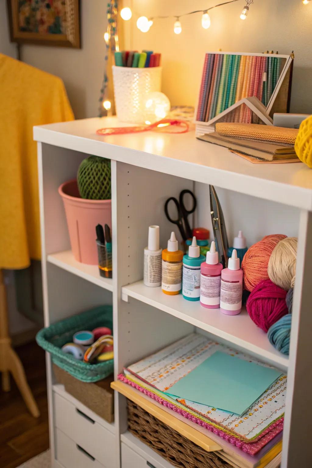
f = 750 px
How long is the pink paint bottle at (210, 279) in actual size?
A) 0.4 ft
B) 0.7 ft
A)
Which would be longer on a tape measure, the orange paint bottle at (171, 267) or the pink plant pot?
A) the pink plant pot
B) the orange paint bottle
A)
How wide is the teal paint bottle at (192, 272) from the gripper's point of view?
A) 0.2 ft
B) 0.1 ft
B)
Can you estimate how wide the pink paint bottle at (210, 279) actually is (feet)?
0.1 ft
In the real world, how long is the teal paint bottle at (192, 272)?
A) 0.7 ft
B) 0.4 ft
B)
The teal woven basket at (65, 336) width?
A) 0.3 ft
B) 0.6 ft
B)
For a 0.27 ft opening, is the orange paint bottle at (171, 267) narrow enough?
A) Yes
B) No
A)
